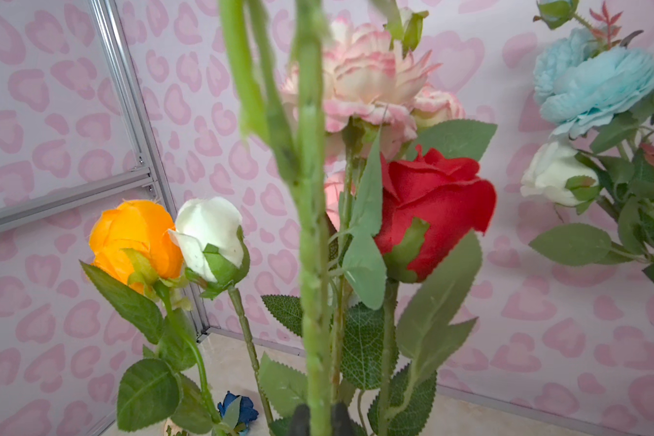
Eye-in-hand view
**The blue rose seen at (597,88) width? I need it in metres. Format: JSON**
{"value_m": 0.04}

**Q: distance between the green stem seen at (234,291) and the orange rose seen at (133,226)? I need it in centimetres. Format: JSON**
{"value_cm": 8}

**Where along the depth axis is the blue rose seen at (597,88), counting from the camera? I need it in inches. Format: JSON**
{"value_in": 9}

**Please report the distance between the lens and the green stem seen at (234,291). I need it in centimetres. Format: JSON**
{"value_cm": 22}

